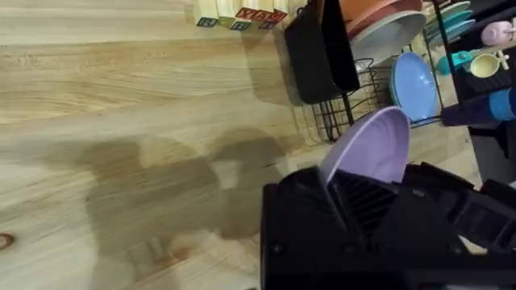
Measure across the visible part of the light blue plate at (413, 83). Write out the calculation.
Physical size ≈ 16.4 cm
Edges: (411, 52), (415, 121)
Apparent size = sqrt((415 - 411)^2 + (121 - 52)^2) = 69 px
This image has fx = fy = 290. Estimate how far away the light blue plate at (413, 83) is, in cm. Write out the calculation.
Distance = focal length * physical size / apparent size = 290 * 16.4 / 69 = 68.9 cm
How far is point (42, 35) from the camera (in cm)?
36.5
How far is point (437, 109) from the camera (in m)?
0.803
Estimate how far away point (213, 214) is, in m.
0.447
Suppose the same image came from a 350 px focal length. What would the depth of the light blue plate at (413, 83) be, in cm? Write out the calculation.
Distance = focal length * physical size / apparent size = 350 * 16.4 / 69 = 83.2 cm
